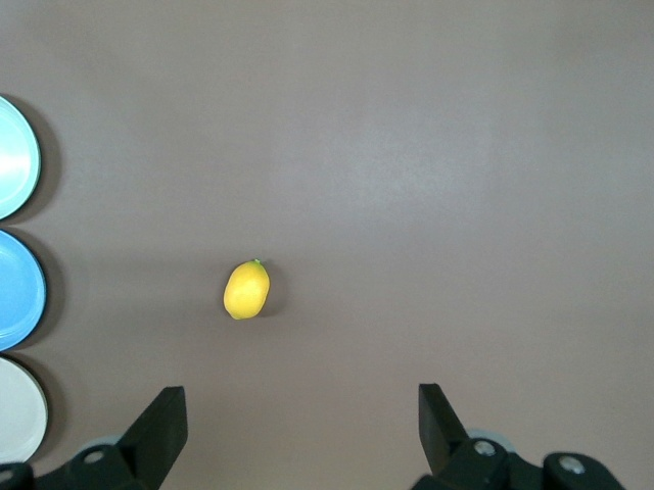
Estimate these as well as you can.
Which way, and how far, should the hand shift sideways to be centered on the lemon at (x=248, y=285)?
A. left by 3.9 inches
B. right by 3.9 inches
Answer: A
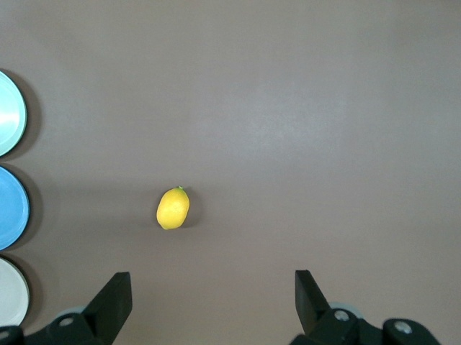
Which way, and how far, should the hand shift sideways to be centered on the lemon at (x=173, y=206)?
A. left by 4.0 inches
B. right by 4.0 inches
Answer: A
